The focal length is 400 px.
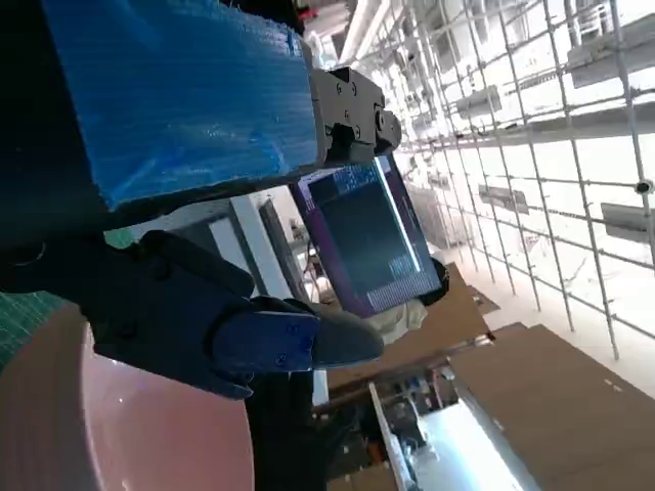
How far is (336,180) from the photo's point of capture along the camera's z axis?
134.1cm

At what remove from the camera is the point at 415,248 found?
4.614 ft

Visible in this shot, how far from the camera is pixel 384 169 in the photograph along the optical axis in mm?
1347

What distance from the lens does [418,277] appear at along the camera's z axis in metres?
1.429

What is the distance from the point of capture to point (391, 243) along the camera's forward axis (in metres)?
1.400

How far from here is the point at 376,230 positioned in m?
1.388

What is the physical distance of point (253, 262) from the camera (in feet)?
3.960

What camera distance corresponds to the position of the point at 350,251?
1399 millimetres

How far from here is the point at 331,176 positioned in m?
1.336
